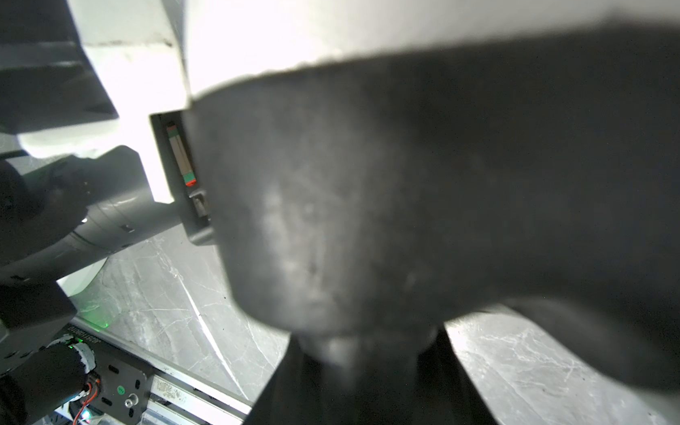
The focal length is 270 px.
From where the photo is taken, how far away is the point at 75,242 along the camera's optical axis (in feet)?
0.477

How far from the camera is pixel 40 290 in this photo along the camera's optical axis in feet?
0.508

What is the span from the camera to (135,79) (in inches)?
3.12

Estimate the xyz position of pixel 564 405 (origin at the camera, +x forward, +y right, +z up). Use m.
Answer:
(0.238, 0.203, -0.164)

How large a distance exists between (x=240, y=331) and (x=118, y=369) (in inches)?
6.37

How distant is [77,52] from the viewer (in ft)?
0.230

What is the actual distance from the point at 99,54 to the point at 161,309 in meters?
0.338

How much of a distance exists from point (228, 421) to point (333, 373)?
349 mm

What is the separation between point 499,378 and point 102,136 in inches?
12.58

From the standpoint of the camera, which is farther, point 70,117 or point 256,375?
point 256,375

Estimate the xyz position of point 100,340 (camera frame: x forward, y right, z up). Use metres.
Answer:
(0.369, -0.291, -0.145)

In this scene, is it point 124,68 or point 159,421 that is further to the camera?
point 159,421

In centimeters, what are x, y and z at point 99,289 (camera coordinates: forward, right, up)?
(36.4, -29.1, -8.6)

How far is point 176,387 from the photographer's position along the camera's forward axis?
346mm

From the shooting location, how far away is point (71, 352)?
35.2 cm

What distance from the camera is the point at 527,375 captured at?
243 millimetres

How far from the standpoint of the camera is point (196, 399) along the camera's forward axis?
33.9 cm

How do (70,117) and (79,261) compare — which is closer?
(70,117)

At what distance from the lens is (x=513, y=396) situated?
0.815 ft

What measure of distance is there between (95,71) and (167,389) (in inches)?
15.05

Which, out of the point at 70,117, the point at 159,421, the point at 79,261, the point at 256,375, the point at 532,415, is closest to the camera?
the point at 70,117

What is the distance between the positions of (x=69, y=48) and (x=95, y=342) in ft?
1.369

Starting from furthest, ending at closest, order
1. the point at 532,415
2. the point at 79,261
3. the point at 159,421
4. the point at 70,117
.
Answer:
the point at 159,421 → the point at 532,415 → the point at 79,261 → the point at 70,117
